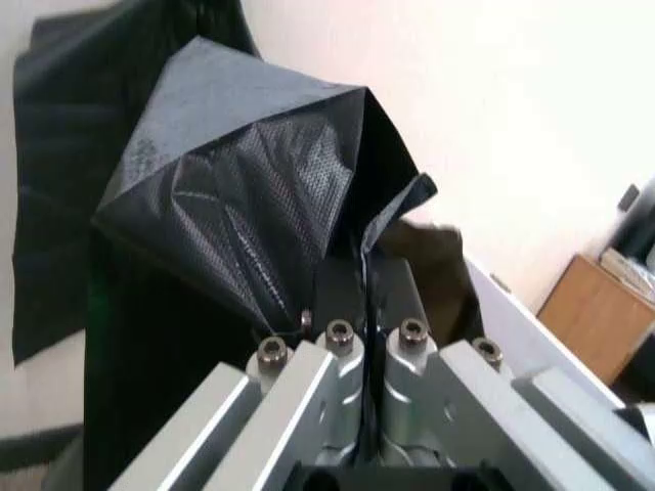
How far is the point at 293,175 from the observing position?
0.12m

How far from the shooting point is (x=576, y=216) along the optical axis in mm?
1288

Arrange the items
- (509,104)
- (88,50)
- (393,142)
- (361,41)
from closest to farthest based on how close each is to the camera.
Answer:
(393,142), (88,50), (361,41), (509,104)

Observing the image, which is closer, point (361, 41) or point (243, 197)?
point (243, 197)

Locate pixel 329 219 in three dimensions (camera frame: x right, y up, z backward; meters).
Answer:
(0.001, 0.008, -0.124)

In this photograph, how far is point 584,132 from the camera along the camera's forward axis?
100.2 centimetres

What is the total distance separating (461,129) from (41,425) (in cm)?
81.9

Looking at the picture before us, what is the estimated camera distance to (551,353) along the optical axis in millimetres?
565

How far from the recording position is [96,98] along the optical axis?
309 millimetres

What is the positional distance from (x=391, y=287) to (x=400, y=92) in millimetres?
506

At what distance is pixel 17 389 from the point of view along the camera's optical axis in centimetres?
44.0

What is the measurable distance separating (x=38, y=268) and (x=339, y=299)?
1.259ft

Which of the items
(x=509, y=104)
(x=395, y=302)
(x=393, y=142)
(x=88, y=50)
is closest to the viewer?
(x=395, y=302)

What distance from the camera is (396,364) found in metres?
0.09

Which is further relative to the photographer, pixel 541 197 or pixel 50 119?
pixel 541 197

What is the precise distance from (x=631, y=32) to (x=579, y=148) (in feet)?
0.81

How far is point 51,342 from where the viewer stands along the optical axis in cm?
38.7

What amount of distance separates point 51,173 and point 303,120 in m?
0.31

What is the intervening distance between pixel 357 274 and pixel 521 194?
40.14 inches

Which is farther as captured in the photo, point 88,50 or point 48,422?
point 48,422

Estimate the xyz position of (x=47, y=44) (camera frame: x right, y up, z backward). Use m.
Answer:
(-0.233, 0.127, -0.276)

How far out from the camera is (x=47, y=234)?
0.33 metres

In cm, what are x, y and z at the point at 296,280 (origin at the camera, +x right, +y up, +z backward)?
(-1.1, -0.9, -12.4)
